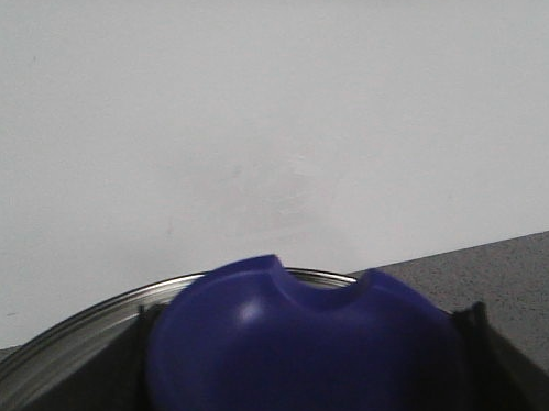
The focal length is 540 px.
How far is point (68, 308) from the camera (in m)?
0.371
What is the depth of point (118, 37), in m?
0.303
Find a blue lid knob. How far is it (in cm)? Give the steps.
Position in the image: (282, 378)
Edge pixels: (146, 367), (464, 367)
Size in pixels = 464 - 146 = 318 px
Actual size ≈ 5.7 cm
Depth = focal length * actual size / size in pixels = 540 * 5.7 / 318 = 9.7 cm
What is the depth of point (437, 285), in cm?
44.0
